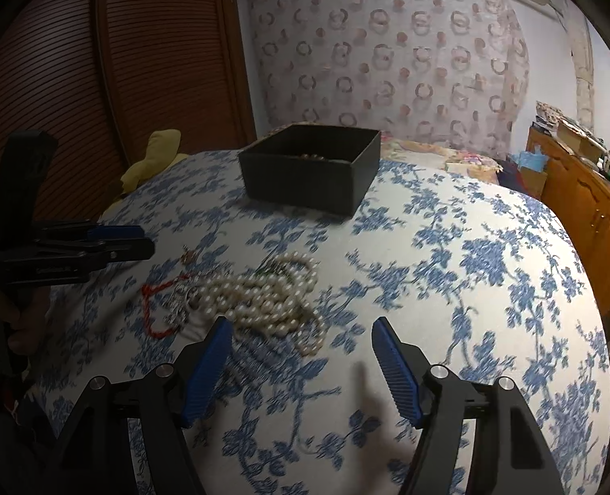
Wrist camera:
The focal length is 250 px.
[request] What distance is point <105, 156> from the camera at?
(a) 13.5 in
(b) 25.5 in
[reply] (b)
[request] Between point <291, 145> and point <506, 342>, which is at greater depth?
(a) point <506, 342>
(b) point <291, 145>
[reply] (b)
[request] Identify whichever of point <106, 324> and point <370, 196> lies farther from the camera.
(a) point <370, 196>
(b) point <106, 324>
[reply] (a)
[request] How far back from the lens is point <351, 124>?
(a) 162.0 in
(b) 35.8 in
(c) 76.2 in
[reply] (c)
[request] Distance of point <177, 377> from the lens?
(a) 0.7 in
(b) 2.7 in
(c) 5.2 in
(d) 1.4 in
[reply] (b)
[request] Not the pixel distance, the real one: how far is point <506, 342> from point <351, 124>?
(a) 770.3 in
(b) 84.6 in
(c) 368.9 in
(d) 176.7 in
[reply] (b)
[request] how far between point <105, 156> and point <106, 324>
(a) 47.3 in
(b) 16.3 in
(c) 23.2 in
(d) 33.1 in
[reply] (d)
